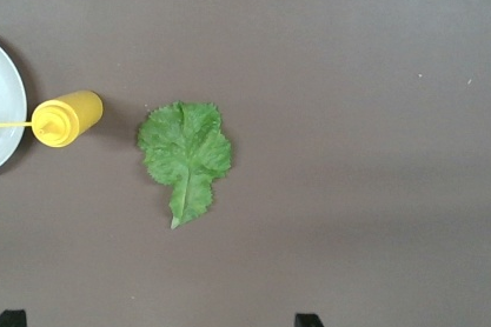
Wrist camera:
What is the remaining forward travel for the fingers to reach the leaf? 16.7 inches
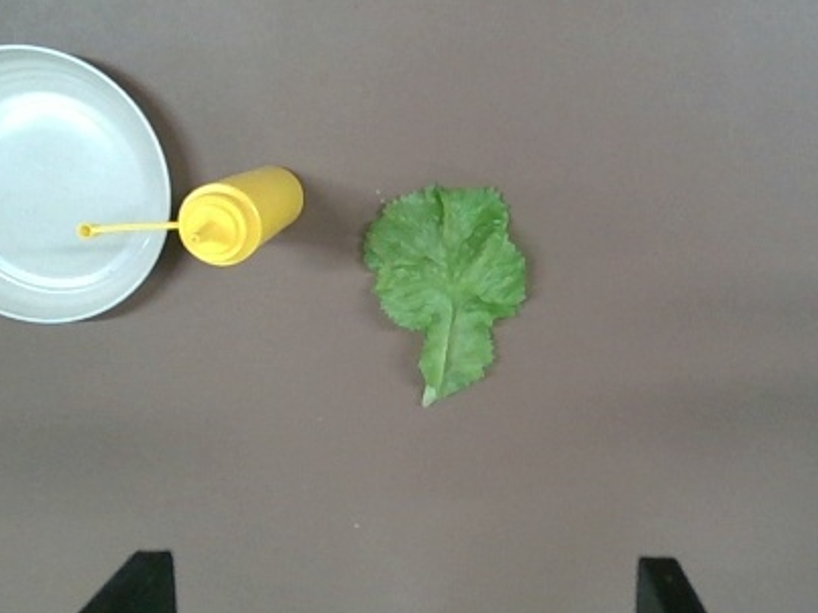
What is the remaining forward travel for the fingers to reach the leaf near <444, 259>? 16.6 inches
